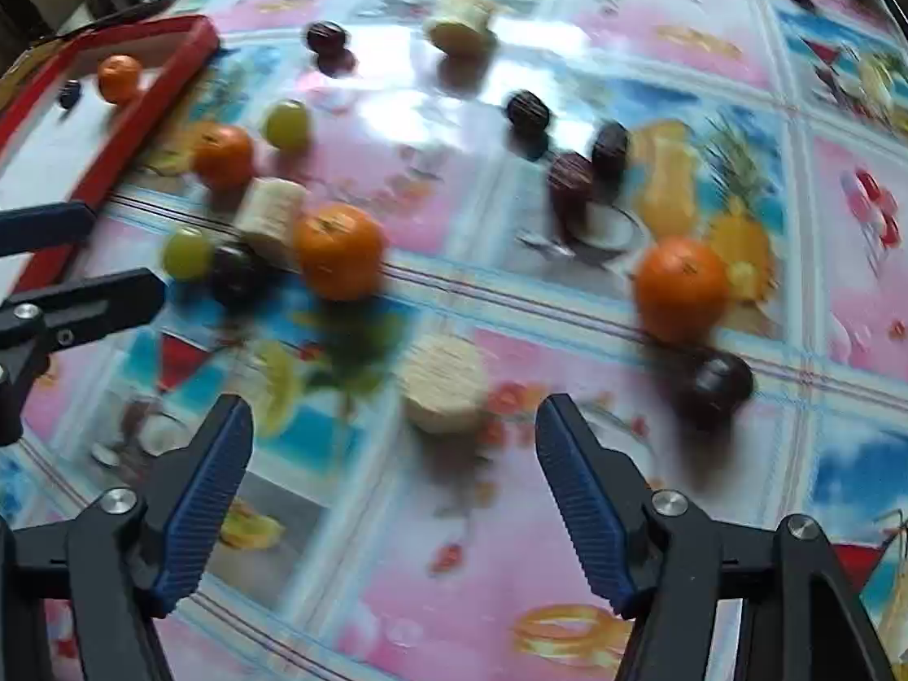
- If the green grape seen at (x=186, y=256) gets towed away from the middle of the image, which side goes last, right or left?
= right
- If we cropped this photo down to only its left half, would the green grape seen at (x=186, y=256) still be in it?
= yes
